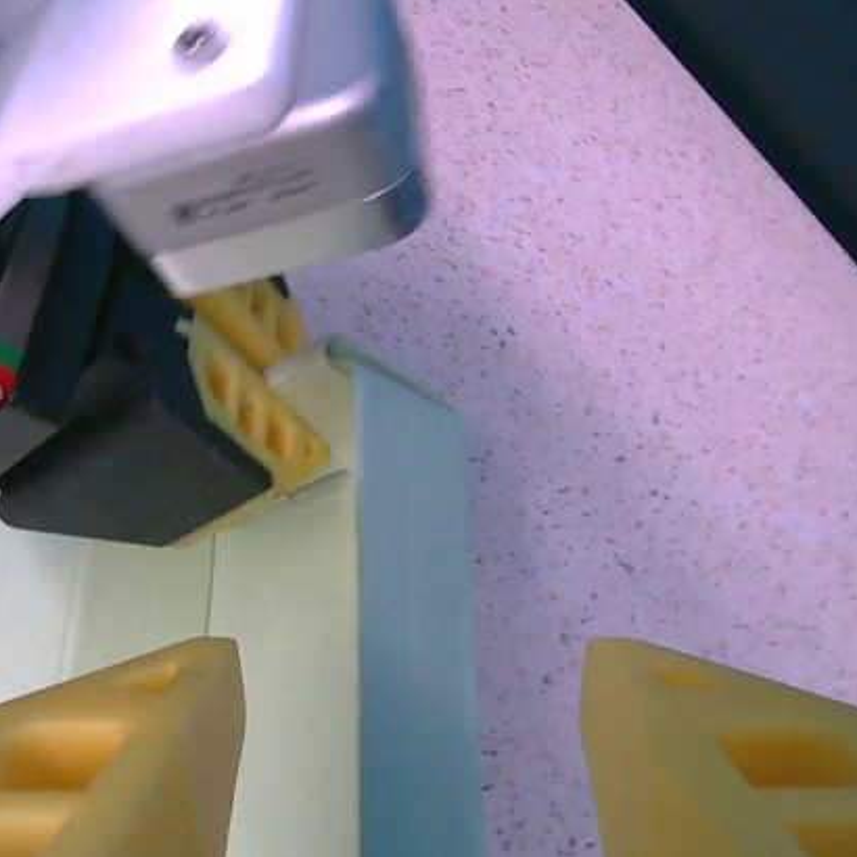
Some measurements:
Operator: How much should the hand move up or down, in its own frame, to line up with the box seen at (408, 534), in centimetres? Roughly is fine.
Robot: 3 down
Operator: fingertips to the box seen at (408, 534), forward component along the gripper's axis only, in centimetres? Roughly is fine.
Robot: 6
